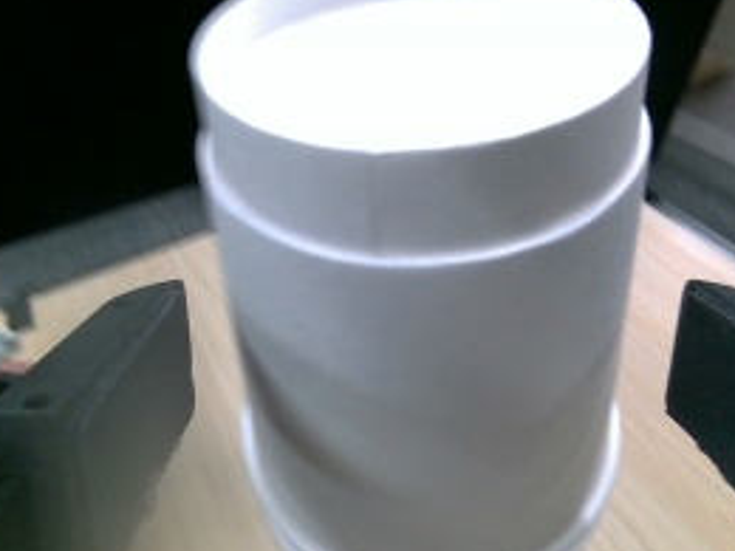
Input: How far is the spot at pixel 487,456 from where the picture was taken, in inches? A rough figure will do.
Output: Approximately 4in.
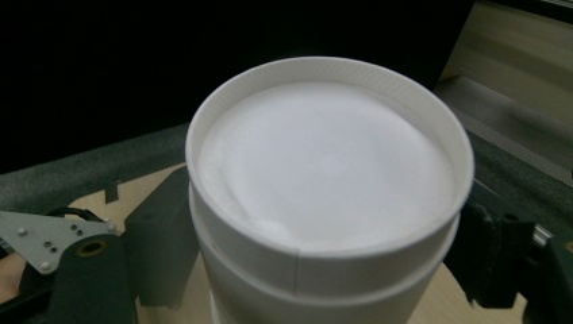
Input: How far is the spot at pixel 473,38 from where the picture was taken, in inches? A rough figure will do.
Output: Approximately 56in.
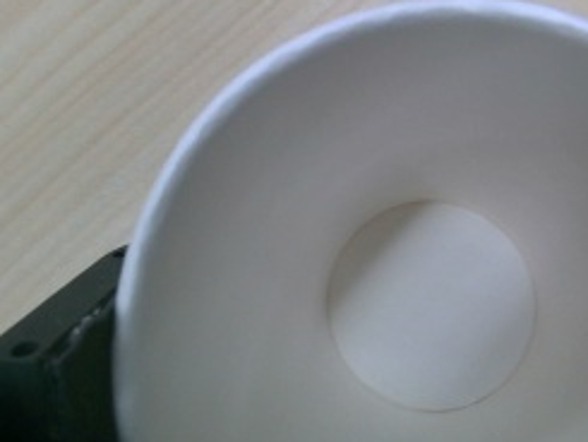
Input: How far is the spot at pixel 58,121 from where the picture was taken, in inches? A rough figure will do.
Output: Approximately 7in.
